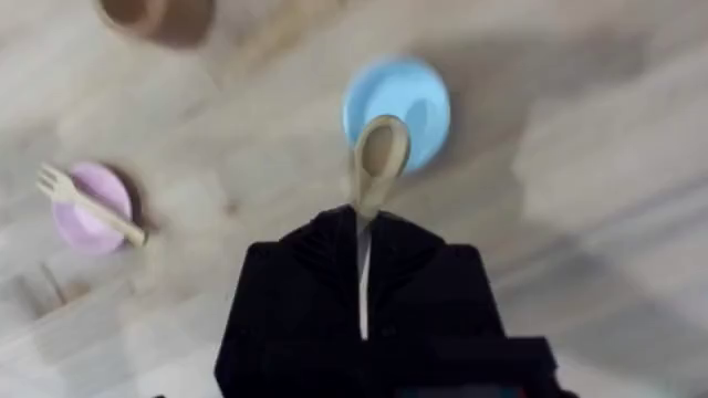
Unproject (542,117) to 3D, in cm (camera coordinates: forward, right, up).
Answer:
(29.2, 13.2, 5.5)

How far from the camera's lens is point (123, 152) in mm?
355

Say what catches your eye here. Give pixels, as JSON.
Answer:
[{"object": "spoon", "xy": [376, 166]}]

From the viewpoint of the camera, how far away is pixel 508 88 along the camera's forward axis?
0.293 m

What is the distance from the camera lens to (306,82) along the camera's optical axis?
317 millimetres

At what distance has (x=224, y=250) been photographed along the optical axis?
351 millimetres

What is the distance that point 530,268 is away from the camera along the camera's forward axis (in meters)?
0.309

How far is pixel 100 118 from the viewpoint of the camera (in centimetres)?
35.4

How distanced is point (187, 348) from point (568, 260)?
0.333 meters

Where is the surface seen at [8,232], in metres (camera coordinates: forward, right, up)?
(0.387, -0.336, -0.038)

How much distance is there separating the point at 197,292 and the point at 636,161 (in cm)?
36.6

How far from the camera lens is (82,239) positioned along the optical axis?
0.364 meters

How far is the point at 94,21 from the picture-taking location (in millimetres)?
341

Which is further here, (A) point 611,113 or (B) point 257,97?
(B) point 257,97

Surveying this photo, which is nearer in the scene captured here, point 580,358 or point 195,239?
point 580,358

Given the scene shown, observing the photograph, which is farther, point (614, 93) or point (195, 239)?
point (195, 239)

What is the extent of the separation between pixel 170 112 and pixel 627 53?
34.9cm

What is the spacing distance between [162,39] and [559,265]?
33.7 cm
